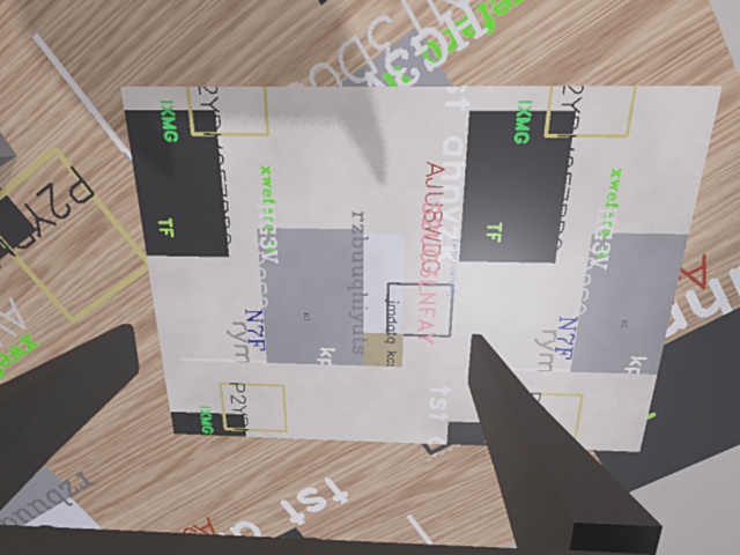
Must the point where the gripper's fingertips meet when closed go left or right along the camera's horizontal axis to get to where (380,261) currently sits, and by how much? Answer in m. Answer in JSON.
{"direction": "right", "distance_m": 0.027}

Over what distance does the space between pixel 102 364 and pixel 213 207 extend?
138 mm

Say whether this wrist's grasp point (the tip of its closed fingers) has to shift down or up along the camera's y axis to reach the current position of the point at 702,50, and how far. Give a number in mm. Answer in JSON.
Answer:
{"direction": "up", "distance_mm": 130}

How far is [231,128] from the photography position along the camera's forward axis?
0.752ft

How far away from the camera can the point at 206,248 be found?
0.818 ft

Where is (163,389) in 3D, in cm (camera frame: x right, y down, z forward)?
(-13.1, 7.1, 27.9)

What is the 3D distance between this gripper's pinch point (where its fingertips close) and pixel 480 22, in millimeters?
178

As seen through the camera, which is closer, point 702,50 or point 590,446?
point 702,50

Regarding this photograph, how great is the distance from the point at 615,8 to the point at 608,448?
24.4 centimetres

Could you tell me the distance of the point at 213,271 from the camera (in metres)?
0.25

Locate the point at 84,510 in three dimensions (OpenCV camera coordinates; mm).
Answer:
(-202, 166, 313)

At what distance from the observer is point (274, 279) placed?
0.25 meters

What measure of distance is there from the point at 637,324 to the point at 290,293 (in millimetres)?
198

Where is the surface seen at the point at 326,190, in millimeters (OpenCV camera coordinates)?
(-23, -47, 236)

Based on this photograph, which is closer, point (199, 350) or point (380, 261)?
point (380, 261)

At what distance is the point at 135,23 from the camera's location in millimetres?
217

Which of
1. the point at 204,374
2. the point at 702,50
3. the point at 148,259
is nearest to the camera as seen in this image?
the point at 702,50

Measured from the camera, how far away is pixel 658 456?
0.28 metres

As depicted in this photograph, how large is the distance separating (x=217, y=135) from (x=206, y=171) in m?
0.02

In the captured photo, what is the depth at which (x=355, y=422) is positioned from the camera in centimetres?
27.9

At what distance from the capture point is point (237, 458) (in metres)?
0.29

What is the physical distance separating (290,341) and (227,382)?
51 mm

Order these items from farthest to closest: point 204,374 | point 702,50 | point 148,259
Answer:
point 204,374
point 148,259
point 702,50

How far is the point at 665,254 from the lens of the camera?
23.7 cm

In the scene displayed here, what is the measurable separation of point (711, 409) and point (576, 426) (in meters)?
0.08

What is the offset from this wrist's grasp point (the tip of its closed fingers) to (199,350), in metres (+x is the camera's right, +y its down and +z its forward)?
(-0.083, 0.022, 0.135)

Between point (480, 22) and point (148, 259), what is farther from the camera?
point (148, 259)
